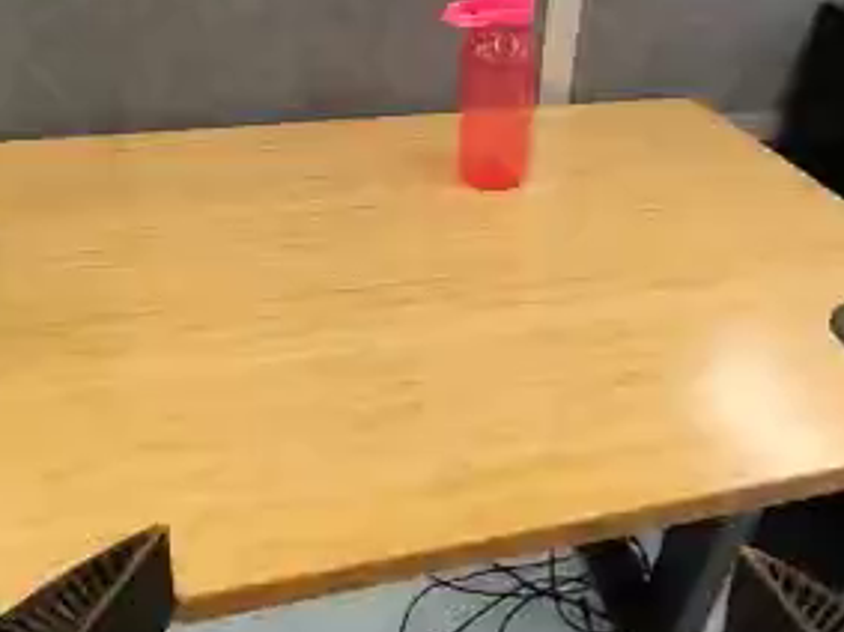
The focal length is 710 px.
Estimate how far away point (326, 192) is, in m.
0.696
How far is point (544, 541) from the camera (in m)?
0.394
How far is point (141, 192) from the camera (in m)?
0.683
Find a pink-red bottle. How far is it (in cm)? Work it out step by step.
Location: (496, 10)
Endpoints: (460, 83), (535, 83)
Size in pixels = 535 − 460 = 75 px
Actual size ≈ 6.8 cm
Distance = focal length × actual size ÷ size in pixels = 710 × 6.8 ÷ 75 = 64.4 cm
